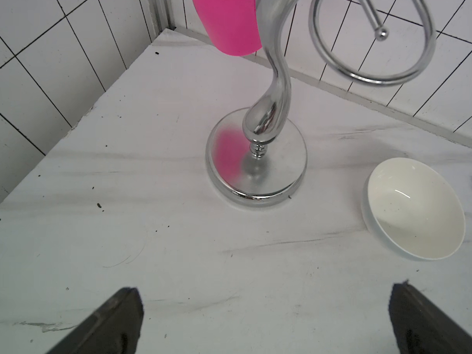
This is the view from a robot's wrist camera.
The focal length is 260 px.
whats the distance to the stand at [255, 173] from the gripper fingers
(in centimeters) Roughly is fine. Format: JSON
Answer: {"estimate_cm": 26}
